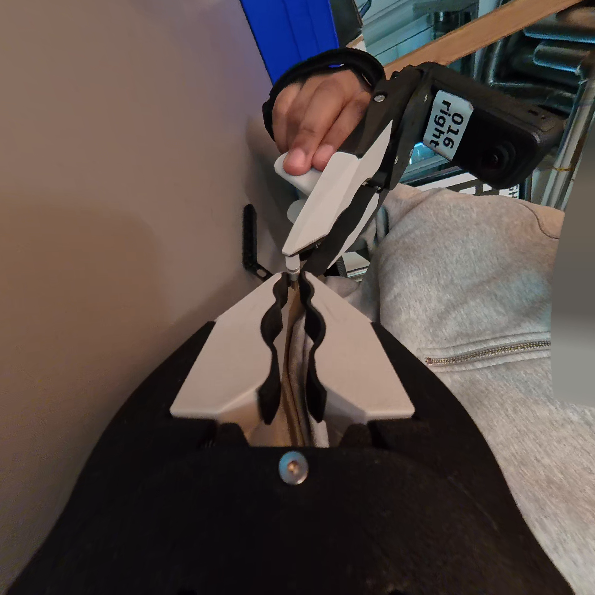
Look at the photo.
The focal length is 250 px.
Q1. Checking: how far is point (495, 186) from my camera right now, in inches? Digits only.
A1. 7.1

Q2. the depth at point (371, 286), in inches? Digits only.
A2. 13.6

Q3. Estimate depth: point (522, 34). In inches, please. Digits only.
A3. 102.2

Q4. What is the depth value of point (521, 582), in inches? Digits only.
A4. 1.5

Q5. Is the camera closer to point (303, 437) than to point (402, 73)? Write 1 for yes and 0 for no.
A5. 0

